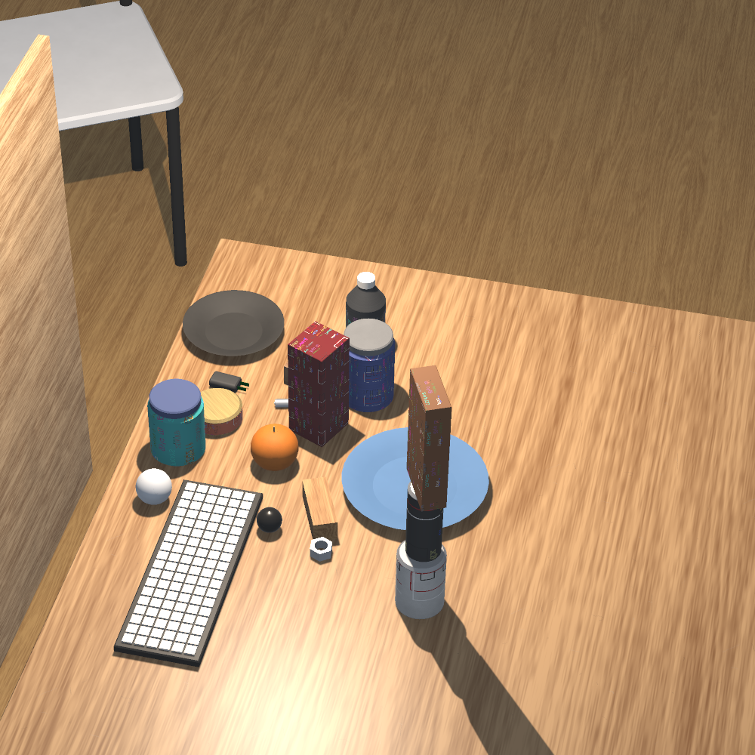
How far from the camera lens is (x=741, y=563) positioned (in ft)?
10.861

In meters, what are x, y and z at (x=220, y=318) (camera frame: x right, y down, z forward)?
(-0.270, -0.101, 3.714)

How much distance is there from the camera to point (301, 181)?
5.130 m

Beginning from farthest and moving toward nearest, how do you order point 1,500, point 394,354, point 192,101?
point 192,101 → point 1,500 → point 394,354

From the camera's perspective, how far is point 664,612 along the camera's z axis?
3.233 m

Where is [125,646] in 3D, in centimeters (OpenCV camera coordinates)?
(-36.8, 39.4, 314.7)

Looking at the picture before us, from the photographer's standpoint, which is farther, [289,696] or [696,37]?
[696,37]

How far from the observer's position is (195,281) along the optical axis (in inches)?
190.77

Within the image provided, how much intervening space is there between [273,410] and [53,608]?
1.777 feet

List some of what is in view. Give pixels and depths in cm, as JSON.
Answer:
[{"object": "ball", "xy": [153, 486], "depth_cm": 334.5}, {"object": "box", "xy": [428, 437], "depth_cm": 294.5}]

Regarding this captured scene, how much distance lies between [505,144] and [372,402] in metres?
1.859

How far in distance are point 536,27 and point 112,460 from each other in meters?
1.906

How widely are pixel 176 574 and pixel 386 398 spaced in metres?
0.504

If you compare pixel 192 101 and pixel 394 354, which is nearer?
pixel 394 354

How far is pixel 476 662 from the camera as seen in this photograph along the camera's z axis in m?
3.154

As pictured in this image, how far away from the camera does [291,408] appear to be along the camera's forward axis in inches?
136.94

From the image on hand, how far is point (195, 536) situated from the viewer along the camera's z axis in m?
3.310

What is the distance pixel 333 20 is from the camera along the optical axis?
18.551 feet
